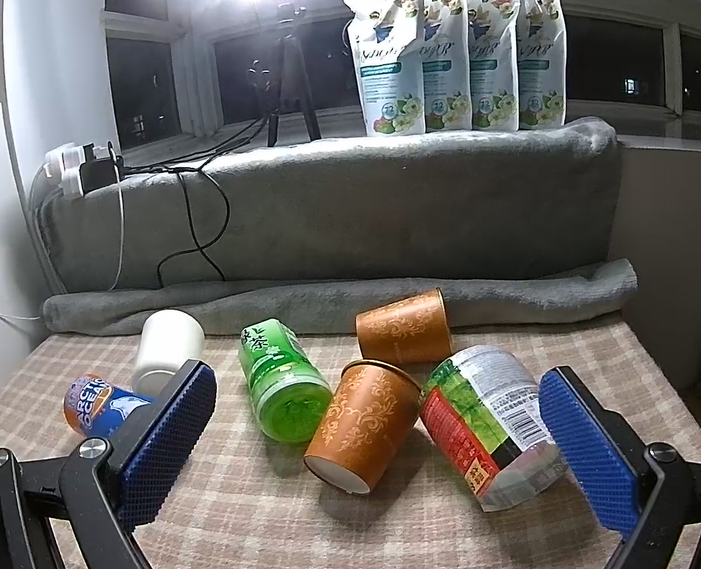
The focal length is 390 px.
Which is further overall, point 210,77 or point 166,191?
point 210,77

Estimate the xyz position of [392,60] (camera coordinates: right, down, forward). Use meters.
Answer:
(0.051, -0.288, 0.444)

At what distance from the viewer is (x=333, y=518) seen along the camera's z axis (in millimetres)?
241

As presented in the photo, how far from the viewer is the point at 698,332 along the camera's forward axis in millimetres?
445

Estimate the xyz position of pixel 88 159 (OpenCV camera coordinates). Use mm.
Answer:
(-408, -181, 484)

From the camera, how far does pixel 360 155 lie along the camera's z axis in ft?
1.316

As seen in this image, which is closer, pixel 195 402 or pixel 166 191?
pixel 195 402

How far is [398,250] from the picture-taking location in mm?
441

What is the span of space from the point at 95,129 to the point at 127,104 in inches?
9.09

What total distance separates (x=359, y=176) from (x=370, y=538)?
0.340 meters

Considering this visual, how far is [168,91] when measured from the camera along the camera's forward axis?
3.322 feet

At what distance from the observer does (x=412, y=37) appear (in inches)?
16.58

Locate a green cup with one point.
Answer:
[286,379]

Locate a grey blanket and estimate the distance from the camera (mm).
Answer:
[341, 299], 434 mm

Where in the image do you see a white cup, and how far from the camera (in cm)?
(168, 349), 34.1 cm

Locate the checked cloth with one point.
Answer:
[309,554]

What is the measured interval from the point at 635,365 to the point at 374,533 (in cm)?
28.7

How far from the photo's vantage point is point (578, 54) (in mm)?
915

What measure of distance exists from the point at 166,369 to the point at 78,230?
1.101 ft

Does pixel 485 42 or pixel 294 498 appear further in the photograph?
pixel 485 42

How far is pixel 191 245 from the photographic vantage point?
0.470m
